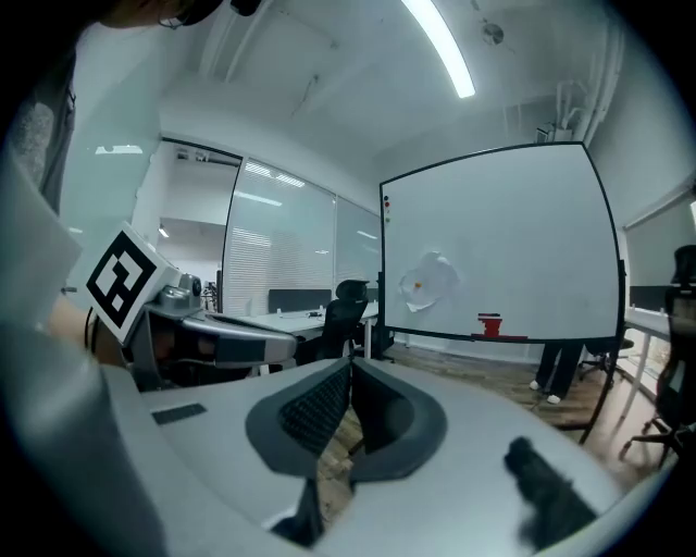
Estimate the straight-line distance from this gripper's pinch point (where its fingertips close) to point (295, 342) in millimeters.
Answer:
61

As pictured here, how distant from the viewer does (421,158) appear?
249.1cm

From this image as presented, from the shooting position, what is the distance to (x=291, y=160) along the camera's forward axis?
5.884 ft

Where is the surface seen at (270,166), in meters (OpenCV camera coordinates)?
(-0.911, -1.258, 1.559)

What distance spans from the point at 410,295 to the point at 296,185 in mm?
1856

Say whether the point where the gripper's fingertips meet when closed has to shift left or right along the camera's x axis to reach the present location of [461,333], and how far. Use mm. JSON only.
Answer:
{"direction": "right", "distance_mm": 512}

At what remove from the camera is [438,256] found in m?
0.726

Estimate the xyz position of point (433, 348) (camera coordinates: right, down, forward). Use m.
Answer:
(1.395, 1.199, 2.464)

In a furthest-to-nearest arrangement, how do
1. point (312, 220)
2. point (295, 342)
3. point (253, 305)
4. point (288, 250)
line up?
point (312, 220) > point (288, 250) > point (253, 305) > point (295, 342)

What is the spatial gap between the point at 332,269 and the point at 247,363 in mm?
2074

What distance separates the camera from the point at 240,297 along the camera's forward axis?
1351mm

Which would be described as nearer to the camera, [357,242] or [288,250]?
[288,250]

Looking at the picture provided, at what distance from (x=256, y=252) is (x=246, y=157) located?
3.534ft

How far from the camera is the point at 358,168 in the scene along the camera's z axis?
8.962 ft

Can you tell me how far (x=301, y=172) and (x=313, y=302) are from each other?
1.688 metres

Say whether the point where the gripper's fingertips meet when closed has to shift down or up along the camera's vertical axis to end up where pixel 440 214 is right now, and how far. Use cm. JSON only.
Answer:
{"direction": "up", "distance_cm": 36.4}

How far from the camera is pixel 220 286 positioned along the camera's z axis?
1.282m

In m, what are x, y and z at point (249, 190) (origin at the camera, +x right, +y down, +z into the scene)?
(-1.031, -0.886, 1.417)

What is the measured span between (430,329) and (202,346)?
0.842 meters

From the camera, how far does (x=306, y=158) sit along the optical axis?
1946 mm

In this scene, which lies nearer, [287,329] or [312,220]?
[287,329]

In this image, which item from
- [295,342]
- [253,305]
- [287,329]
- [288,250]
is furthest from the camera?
[288,250]

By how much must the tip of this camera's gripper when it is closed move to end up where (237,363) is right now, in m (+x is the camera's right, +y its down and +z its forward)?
(-0.084, 0.017, 0.002)

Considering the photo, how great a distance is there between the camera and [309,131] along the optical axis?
2.000 m

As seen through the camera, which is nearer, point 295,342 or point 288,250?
point 295,342

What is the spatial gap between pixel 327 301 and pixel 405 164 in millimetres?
2872

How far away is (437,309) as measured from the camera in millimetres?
723
